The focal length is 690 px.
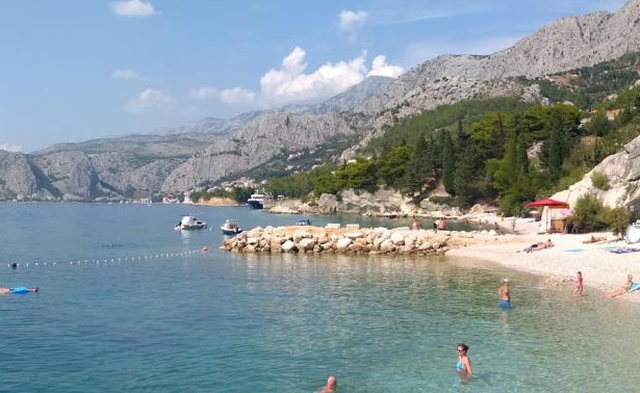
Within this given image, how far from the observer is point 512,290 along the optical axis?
38307 mm

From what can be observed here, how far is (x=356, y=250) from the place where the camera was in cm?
6281

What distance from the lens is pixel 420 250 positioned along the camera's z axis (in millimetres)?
60616

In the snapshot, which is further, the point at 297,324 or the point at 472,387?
the point at 297,324

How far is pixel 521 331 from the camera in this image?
27.8 m

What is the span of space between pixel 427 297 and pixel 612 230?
34314mm

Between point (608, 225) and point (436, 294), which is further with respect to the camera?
point (608, 225)

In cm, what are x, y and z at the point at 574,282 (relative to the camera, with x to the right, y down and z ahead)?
(1476, 491, 4118)

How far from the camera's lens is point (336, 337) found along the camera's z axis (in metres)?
27.2

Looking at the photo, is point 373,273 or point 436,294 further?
point 373,273

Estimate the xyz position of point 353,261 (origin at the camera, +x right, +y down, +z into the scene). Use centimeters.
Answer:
(266, 525, 5721)

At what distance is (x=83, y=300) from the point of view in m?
37.9

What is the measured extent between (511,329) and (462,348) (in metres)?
7.51

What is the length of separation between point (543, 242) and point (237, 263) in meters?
25.0

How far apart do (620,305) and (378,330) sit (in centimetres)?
1238

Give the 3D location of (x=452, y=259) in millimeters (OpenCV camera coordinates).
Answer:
(10638, 5014, 56875)

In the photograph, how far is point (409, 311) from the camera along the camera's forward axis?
32.9 meters

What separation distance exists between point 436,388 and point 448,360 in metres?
3.25

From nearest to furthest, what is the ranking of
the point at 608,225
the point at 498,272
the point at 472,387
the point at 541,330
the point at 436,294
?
the point at 472,387 → the point at 541,330 → the point at 436,294 → the point at 498,272 → the point at 608,225

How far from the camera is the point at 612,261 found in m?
45.3

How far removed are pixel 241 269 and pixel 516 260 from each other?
67.7 feet

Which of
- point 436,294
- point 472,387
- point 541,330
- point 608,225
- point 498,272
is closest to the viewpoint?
point 472,387

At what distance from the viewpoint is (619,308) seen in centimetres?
3223
